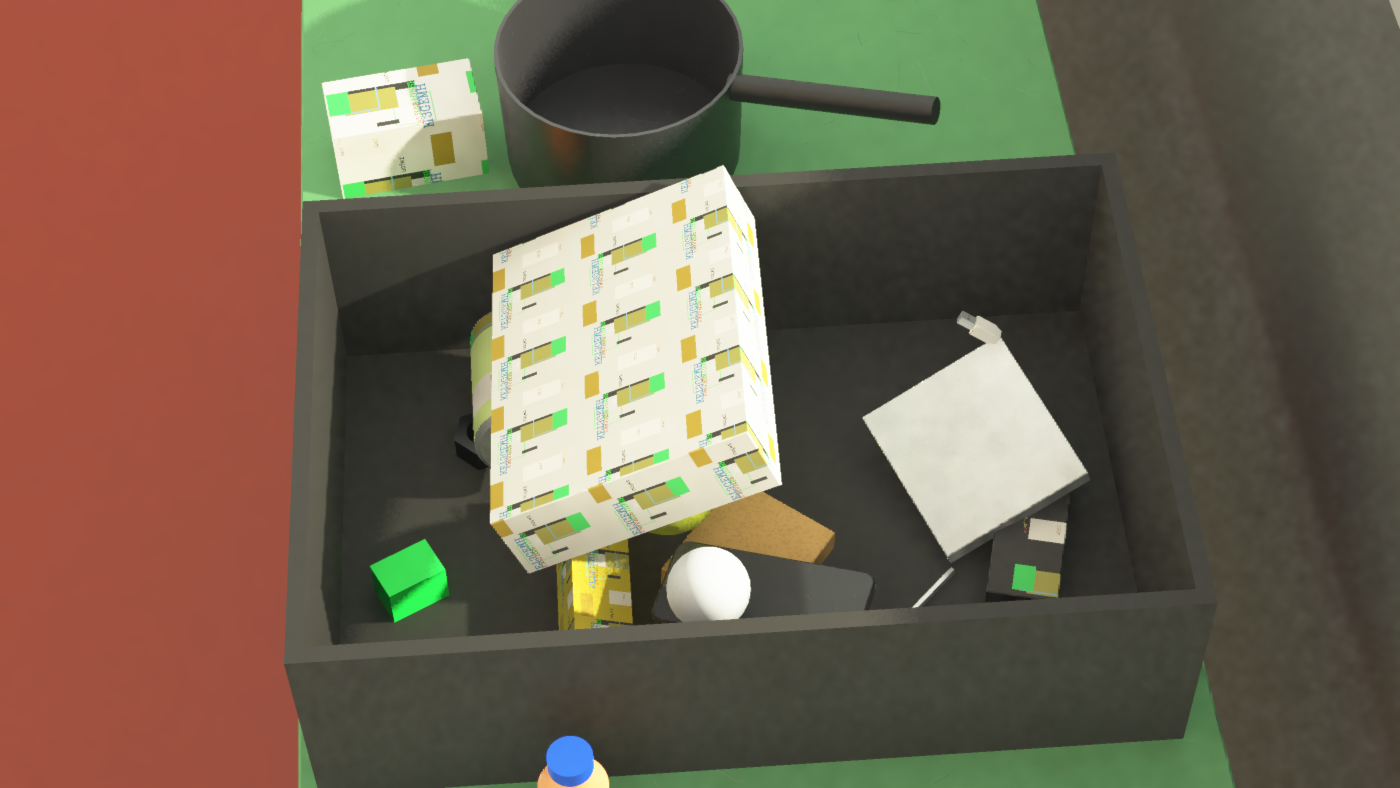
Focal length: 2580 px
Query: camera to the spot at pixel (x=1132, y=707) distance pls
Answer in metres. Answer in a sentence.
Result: It's about 1.75 m away.
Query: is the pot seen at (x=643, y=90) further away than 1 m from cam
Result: Yes
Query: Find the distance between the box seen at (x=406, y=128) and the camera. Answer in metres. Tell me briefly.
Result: Maybe 2.07 m.
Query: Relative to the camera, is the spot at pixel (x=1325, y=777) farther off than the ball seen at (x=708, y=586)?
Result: Yes
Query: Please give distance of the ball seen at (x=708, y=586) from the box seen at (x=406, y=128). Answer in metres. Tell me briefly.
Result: Looks like 0.55 m.
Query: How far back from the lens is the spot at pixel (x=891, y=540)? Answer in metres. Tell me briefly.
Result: 1.90 m or so.
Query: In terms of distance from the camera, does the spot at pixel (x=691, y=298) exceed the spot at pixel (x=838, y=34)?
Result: No
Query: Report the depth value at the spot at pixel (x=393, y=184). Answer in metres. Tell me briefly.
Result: Roughly 2.12 m.
